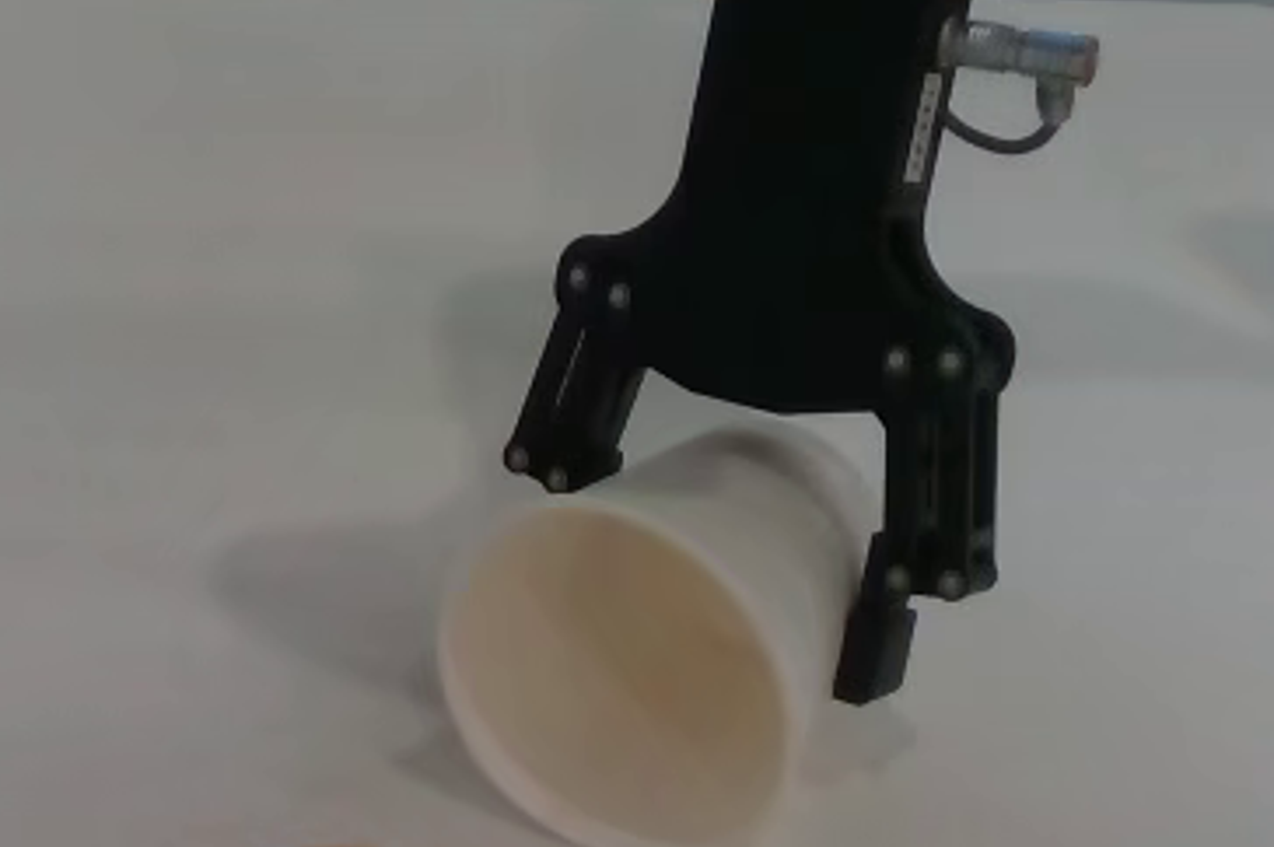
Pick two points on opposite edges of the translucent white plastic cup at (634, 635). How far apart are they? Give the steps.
Actual size ≈ 7.8 cm
Endpoints: (441, 598), (833, 674)
Apparent size = √((833 - 441)² + (674 - 598)²) = 399 px
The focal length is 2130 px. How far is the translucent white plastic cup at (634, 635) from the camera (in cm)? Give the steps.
Depth = focal length · actual size / apparent size = 2130 · 7.8 / 399 = 41.6 cm
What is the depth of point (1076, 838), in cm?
41.2
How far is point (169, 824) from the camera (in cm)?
41.7
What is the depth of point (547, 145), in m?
0.741
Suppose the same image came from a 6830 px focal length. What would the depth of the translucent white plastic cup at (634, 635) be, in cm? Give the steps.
Depth = focal length · actual size / apparent size = 6830 · 7.8 / 399 = 133.5 cm
